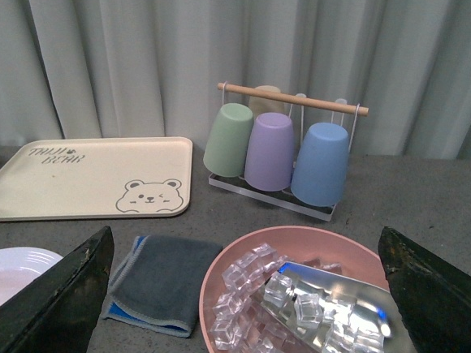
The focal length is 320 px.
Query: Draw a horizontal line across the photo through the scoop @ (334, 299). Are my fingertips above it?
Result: Yes.
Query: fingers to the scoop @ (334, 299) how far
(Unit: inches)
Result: Roughly 9.9 inches.
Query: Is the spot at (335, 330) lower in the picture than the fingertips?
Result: Yes.
